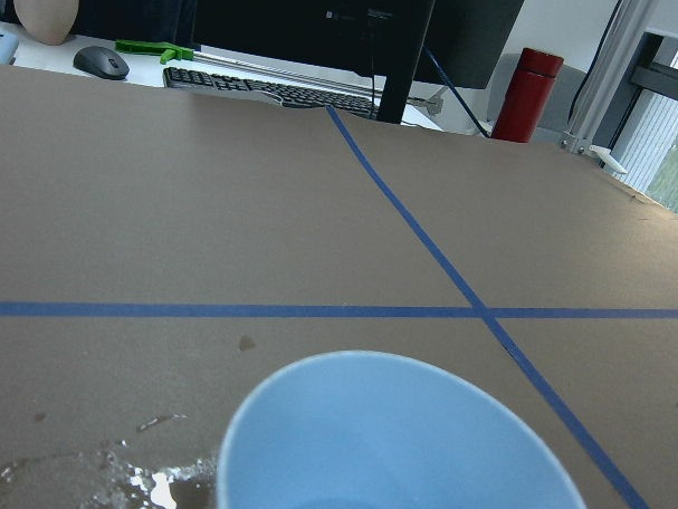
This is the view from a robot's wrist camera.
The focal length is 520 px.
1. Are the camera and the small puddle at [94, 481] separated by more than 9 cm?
yes
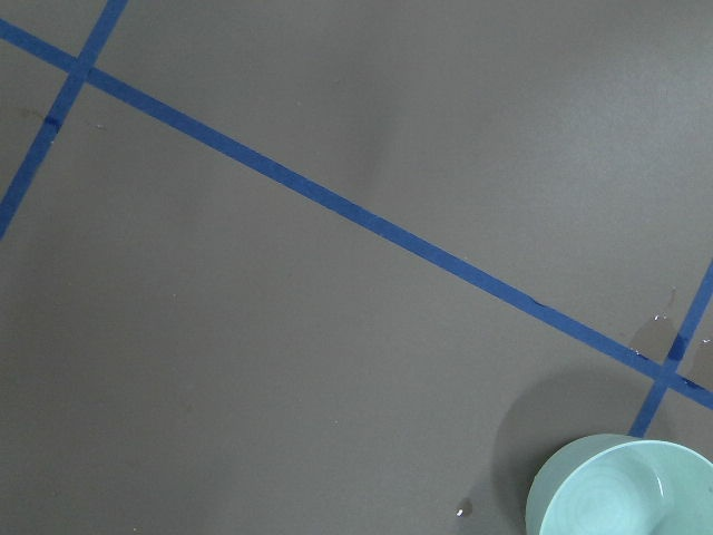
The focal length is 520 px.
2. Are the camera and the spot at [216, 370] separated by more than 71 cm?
no
